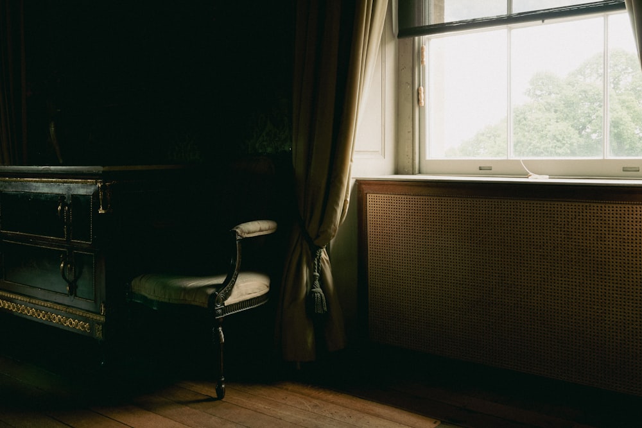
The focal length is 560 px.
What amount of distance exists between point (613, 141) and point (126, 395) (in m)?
2.32

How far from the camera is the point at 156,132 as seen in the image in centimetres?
333

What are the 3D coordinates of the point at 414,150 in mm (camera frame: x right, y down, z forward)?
(482, -328, 2906)

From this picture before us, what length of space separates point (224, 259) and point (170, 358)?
0.64m

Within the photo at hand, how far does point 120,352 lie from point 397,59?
1.98 metres

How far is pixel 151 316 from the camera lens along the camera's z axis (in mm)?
2844

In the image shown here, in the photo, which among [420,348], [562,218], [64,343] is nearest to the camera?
[562,218]

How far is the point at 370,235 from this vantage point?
276cm

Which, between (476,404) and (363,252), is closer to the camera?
(476,404)

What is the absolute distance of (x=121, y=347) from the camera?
8.53ft

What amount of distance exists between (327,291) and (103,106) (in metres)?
1.91

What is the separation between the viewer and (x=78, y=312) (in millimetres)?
2656

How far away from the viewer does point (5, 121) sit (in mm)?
3754

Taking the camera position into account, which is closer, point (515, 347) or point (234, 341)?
point (515, 347)

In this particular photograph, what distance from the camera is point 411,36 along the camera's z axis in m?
2.80

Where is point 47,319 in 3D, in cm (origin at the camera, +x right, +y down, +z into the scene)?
(-137, 53, 282)

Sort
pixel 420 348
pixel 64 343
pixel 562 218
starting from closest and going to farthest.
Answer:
pixel 562 218, pixel 420 348, pixel 64 343

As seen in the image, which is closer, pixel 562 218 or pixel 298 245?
pixel 562 218

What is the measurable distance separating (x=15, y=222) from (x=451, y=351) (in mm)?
2274

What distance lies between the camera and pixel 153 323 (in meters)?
2.86

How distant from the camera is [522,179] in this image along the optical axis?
2.35 metres

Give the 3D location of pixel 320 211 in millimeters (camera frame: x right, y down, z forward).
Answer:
(-1, -12, 2592)

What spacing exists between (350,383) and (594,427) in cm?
97
